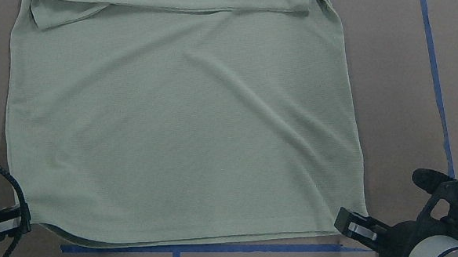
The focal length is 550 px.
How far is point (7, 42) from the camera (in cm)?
85.7
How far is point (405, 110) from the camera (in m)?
0.827
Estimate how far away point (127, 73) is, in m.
0.844
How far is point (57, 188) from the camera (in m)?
0.720
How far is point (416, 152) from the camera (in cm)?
80.8
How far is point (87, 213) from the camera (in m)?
0.742
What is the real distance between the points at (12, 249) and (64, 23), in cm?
34.1
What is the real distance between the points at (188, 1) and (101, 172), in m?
0.299
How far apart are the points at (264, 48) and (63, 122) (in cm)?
32.8
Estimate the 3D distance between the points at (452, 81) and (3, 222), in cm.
67.6
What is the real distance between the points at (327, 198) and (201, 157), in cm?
18.7
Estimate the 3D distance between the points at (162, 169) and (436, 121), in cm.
41.5
